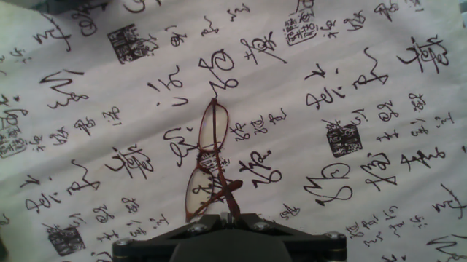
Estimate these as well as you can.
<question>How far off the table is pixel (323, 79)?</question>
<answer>Its height is 0.0 cm.</answer>
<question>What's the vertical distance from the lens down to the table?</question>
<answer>The camera is at 32.6 cm.</answer>
